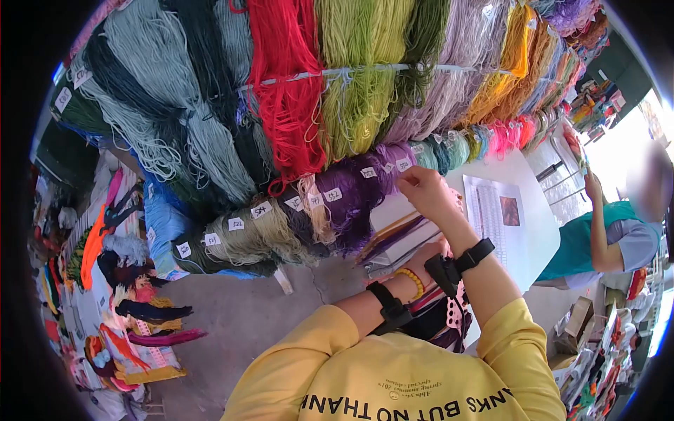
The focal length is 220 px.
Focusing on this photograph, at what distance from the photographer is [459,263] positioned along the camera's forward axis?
0.932ft

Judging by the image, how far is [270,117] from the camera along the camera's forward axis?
0.202m

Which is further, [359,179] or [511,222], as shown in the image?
[511,222]

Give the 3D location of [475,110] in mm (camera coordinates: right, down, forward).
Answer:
(258, -226, 368)

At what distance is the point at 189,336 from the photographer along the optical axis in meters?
0.685

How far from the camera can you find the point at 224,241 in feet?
0.941

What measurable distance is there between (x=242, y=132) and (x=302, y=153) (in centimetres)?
8.8

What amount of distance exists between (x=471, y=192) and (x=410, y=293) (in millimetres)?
309

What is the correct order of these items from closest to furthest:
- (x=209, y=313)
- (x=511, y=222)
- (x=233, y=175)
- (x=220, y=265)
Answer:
(x=233, y=175) → (x=220, y=265) → (x=511, y=222) → (x=209, y=313)

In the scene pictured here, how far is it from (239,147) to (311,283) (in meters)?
1.162

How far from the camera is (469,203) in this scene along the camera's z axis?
46.6cm

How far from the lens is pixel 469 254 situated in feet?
0.900

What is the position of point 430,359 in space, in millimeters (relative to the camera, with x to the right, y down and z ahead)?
(108, 205, 244)

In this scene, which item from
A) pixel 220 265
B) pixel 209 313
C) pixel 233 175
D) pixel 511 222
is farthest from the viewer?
pixel 209 313

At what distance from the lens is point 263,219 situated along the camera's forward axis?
30.7cm

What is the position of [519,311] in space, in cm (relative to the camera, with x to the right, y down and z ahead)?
(22.3, 13.0, 20.7)

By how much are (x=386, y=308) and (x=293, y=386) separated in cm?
17.8

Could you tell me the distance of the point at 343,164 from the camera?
360 mm

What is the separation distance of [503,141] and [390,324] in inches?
23.08

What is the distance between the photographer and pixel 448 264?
0.295 m

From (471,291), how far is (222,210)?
41.2 cm

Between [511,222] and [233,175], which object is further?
[511,222]
